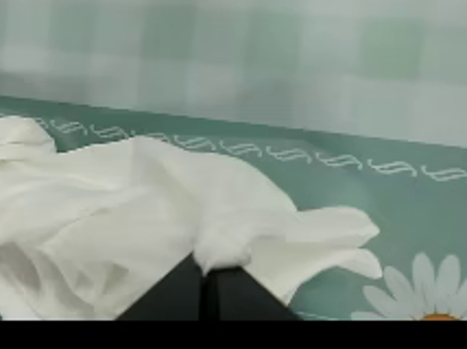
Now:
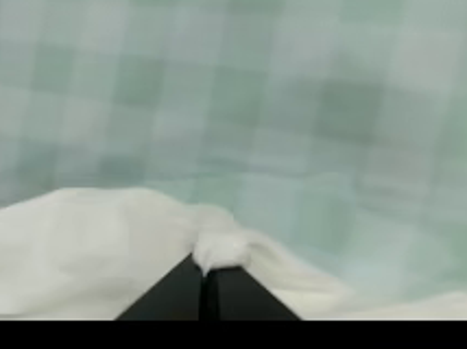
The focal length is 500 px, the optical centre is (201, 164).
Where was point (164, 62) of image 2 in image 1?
out of view
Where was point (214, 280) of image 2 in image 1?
on the gripper
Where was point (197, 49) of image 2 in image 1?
out of view
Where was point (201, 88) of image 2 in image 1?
out of view
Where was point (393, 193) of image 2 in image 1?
out of view
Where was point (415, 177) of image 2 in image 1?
out of view
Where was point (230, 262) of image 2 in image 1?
moved
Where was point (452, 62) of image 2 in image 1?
out of view
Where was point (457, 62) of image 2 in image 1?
out of view
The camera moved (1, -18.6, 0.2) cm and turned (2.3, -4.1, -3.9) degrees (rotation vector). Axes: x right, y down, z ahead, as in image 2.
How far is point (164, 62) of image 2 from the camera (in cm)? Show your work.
Match in image 1: out of view, so can't triangulate
Depth by eye: about 37.2 cm
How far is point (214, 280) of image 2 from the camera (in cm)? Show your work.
Match in image 1: it moves with the camera, so can't triangulate
Depth by eye: about 16.4 cm
